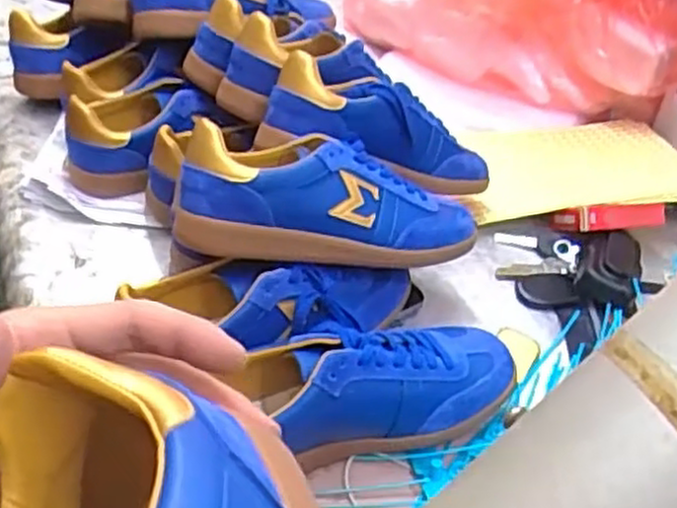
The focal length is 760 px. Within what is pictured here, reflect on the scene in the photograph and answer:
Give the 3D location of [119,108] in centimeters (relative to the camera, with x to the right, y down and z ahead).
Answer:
(-21.3, -14.1, 72.2)

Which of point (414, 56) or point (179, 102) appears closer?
point (179, 102)

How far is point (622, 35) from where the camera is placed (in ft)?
2.746

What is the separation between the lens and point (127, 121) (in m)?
0.717

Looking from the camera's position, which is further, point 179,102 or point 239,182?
point 179,102

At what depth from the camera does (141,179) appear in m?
0.705

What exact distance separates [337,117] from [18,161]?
354 millimetres

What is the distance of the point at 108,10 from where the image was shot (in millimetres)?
745

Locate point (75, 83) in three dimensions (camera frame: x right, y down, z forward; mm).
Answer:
(-261, -169, 732)

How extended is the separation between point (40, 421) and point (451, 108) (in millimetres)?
792

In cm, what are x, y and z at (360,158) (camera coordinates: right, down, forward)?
(1.6, -7.2, 56.5)

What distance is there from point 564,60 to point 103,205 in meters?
0.553

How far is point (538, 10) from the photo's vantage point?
2.847 feet

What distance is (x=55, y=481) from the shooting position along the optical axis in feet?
0.776

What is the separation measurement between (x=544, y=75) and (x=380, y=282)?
0.457 metres

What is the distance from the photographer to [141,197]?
0.704 m

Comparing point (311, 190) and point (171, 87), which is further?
point (171, 87)

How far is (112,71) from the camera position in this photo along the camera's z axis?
0.774 meters

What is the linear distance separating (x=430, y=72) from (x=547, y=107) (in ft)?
0.504

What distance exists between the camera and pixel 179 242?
53.0 centimetres

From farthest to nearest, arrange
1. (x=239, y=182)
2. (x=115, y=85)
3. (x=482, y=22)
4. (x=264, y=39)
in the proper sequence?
(x=482, y=22)
(x=115, y=85)
(x=264, y=39)
(x=239, y=182)

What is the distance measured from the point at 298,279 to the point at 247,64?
221mm

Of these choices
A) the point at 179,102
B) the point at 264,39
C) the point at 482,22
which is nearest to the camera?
the point at 264,39
